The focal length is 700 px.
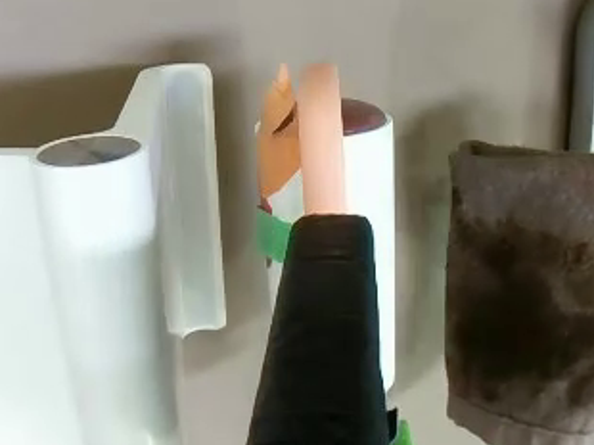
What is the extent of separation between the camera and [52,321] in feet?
0.54

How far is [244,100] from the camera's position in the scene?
27.2cm

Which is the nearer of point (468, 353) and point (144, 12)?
point (144, 12)

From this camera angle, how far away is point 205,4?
0.25 m

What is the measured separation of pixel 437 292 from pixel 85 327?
0.939ft

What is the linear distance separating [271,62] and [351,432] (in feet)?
0.67

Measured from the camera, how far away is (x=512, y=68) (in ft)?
1.29

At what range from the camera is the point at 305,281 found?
13.6cm

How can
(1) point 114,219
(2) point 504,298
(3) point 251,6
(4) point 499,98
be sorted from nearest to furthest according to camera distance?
(1) point 114,219
(3) point 251,6
(2) point 504,298
(4) point 499,98

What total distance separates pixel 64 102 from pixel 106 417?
112 millimetres

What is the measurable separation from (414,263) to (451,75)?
10.4cm

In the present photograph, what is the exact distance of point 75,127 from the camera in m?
0.23

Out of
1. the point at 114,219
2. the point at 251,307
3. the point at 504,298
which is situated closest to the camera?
the point at 114,219

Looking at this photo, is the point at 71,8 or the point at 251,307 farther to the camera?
the point at 251,307

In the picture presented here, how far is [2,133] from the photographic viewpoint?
20.9 centimetres

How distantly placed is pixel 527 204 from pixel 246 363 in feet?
0.50

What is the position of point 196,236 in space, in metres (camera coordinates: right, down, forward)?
(-0.038, 0.005, 0.259)

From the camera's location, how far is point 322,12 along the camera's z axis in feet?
0.94

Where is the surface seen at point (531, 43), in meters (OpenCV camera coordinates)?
(0.144, -0.110, 0.401)

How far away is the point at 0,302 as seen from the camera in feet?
0.55

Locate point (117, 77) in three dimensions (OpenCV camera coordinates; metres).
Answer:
(-0.062, -0.051, 0.233)

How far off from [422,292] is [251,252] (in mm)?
132
